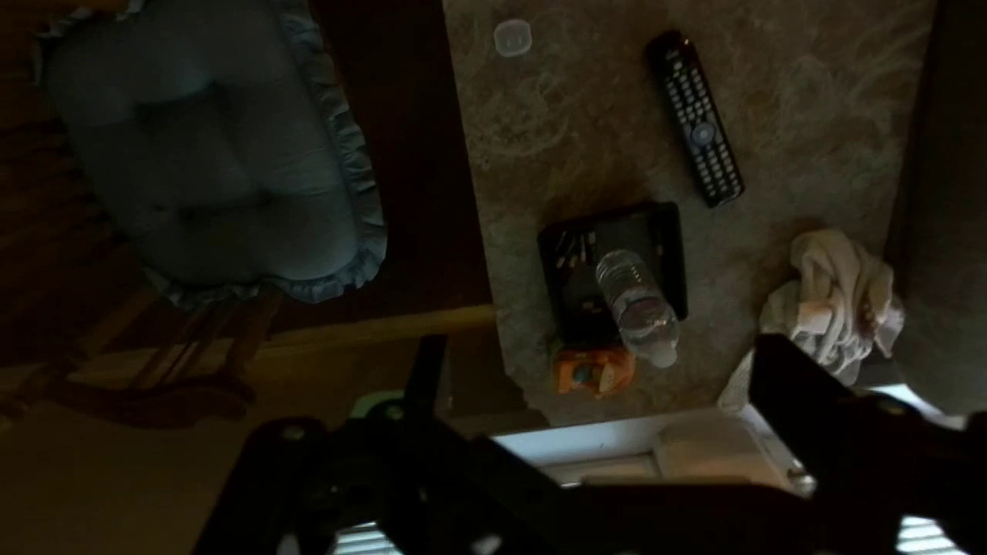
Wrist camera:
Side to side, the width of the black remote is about 0.049 meters.
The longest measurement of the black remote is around 0.211 meters.
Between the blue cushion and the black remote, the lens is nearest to the black remote.
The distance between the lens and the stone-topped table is 0.662 meters.
